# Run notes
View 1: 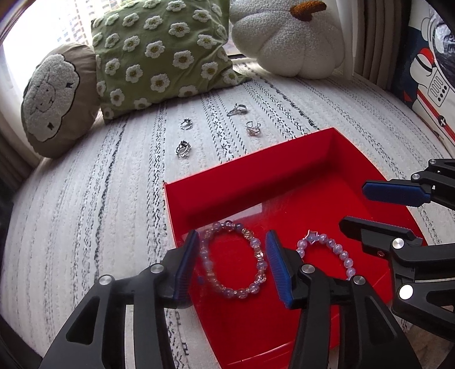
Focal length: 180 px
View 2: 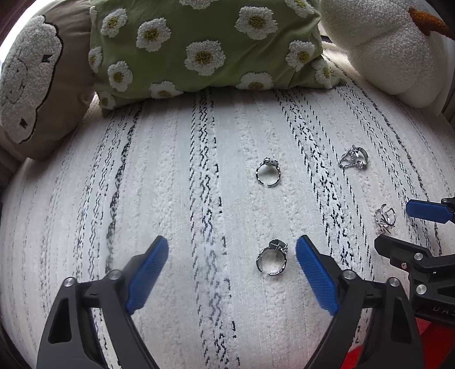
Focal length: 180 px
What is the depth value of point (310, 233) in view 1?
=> approx. 16.0cm
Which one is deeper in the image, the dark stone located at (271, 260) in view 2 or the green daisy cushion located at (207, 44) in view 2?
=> the green daisy cushion
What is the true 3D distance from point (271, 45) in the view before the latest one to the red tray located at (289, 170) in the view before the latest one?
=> approx. 34.5cm
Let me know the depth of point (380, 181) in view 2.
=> approx. 13.9cm
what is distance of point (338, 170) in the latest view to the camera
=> approx. 15.1cm
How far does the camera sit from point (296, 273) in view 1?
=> approx. 7.5cm
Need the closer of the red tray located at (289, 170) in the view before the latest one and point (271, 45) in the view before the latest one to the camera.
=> the red tray located at (289, 170) in the view before the latest one
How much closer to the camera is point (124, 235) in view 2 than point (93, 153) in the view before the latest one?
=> 18.2cm
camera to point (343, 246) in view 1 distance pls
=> approx. 15.0cm
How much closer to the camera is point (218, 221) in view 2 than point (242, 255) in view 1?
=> 2.2cm
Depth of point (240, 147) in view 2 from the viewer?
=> approx. 17.4cm
